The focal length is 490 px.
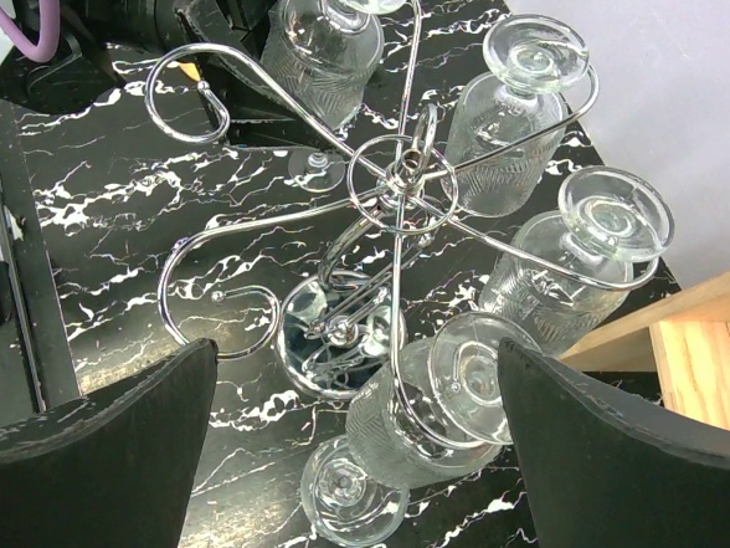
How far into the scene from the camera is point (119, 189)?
56.8cm

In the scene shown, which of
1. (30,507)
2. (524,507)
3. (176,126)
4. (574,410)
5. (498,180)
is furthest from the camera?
(176,126)

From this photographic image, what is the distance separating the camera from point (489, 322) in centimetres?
21.0

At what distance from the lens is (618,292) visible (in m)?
0.234

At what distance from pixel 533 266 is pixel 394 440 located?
11.2cm

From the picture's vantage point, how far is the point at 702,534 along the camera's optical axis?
6.0cm

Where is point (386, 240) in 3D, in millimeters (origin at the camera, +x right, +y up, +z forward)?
(26, 40, 590)

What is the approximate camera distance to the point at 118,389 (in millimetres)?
100

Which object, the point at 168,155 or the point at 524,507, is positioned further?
the point at 168,155

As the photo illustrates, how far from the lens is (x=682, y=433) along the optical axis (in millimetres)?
76

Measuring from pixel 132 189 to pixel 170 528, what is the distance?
1.760 feet

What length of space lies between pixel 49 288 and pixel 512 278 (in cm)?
49.4

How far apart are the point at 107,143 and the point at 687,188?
692 mm

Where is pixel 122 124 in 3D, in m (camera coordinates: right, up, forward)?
(-0.299, 0.183, 0.599)

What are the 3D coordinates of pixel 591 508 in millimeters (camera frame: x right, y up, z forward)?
(42, -43, 87)

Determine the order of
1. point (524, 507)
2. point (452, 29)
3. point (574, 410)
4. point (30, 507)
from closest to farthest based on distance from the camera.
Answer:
point (30, 507) → point (574, 410) → point (524, 507) → point (452, 29)

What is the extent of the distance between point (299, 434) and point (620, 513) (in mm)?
451

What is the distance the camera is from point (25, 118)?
585 millimetres

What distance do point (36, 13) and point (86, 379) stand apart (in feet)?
1.103

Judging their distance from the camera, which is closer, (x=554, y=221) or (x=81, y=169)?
(x=554, y=221)

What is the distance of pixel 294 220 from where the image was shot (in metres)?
0.582

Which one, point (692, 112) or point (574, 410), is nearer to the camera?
point (574, 410)

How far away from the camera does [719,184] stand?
53.2 cm
